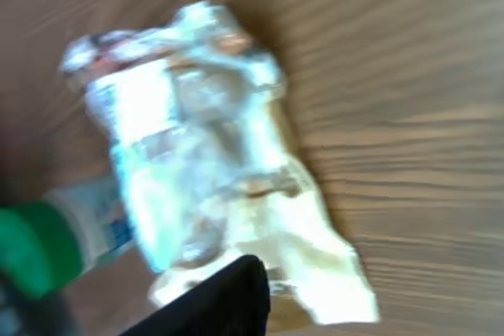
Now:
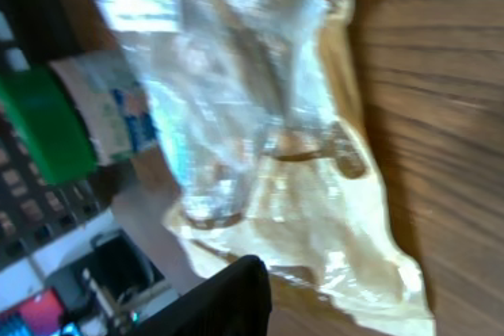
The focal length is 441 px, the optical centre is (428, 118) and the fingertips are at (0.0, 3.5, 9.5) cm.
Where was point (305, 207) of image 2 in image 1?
[269, 227]
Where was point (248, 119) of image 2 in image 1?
[222, 177]
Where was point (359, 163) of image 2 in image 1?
[301, 184]
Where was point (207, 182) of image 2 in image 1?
[193, 236]
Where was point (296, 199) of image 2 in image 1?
[263, 222]
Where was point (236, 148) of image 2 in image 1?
[213, 202]
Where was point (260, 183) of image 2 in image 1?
[238, 216]
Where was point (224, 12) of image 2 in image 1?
[201, 111]
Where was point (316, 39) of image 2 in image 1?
[261, 114]
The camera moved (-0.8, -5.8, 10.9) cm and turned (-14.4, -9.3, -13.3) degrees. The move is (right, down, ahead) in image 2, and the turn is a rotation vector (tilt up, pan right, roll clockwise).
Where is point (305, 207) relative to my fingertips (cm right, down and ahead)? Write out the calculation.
Match in image 1: (269, 227)
Lens distortion: small
Without the rotation = (269, 227) rotated by (14.4, 9.3, 13.3) degrees = (341, 84)
Shift in y = 84 - 207 = -123 px
Pixels from centre = 84 - 118 = -34 px
Depth = (focal length * move down - pixels from centre * move ahead) / shift = (441 * (-5.8) - (-34) * 10.9) / (-123) = (-2557.8 - (-370.6)) / (-123) = -2187.2 / (-123) = 17.8 cm
Right of the camera = (x - centre x) * depth / focal length = (305 - 428) * 17.8 / 441 = -5.0 cm
Down from the camera = (y - centre y) * depth / focal length = (207 - 118) * 17.8 / 441 = 3.6 cm
From the fingertips = (right, down, depth) - fingertips = (-5.0, 3.6, 17.8) - (0.0, 3.5, 9.5) = (-5.0, 0.1, 8.3) cm
If I closed now, would that point be between the fingertips? no
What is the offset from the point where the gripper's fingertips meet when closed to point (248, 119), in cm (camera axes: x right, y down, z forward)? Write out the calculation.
Match in image 1: (222, 177)
Lens distortion: small
Without the rotation = (222, 177) rotated by (14.4, 9.3, 13.3) degrees = (307, 27)
Shift in y = 27 - 119 = -92 px
Pixels from centre = 27 - 118 = -91 px
Depth = (focal length * move down - pixels from centre * move ahead) / shift = (441 * (-5.8) - (-91) * 10.9) / (-92) = (-2557.8 - (-991.9)) / (-92) = -1565.9 / (-92) = 17.0 cm
Right of the camera = (x - centre x) * depth / focal length = (248 - 428) * 17.0 / 441 = -6.9 cm
Down from the camera = (y - centre y) * depth / focal length = (119 - 118) * 17.0 / 441 = 0.0 cm
From the fingertips = (right, down, depth) - fingertips = (-6.9, 0.0, 17.0) - (0.0, 3.5, 9.5) = (-6.9, -3.5, 7.5) cm
If I closed now, would that point be between the fingertips? no
